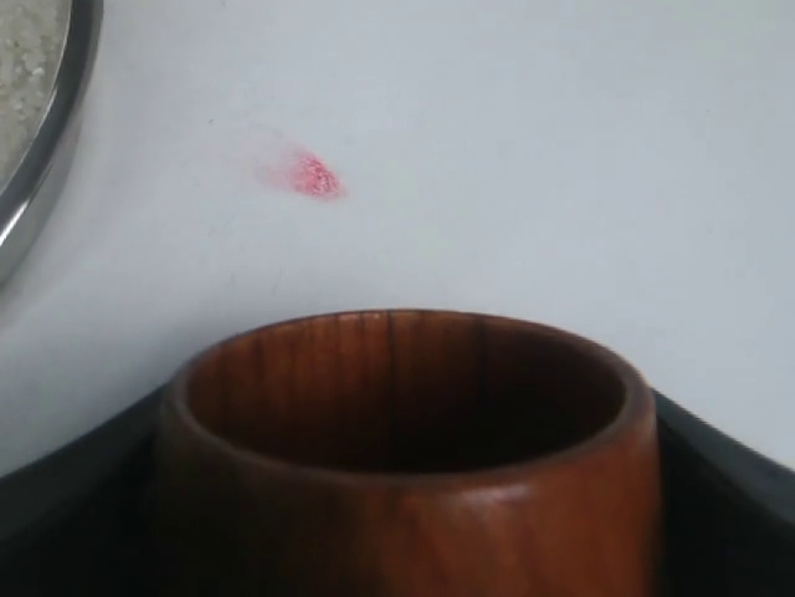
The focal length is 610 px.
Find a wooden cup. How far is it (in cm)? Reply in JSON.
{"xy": [410, 522], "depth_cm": 6.3}
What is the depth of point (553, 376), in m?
0.115
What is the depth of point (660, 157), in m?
0.174
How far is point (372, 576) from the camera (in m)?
0.063
